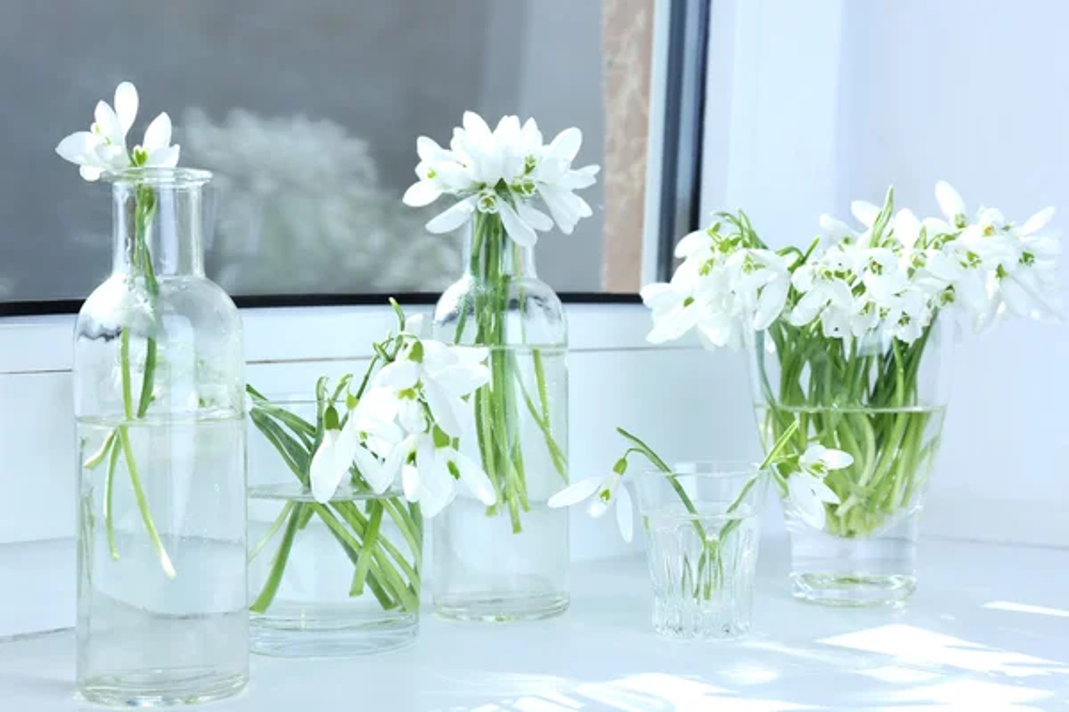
### Which is larger when measured along its greatest length, the small glass tumbler at (702, 545) or the glass vase at (159, 458)?
the glass vase

### is the glass vase at (159, 458) thinner than 30mm across
no

### Please work out how wide the small glass tumbler at (702, 545) is.
approximately 38mm

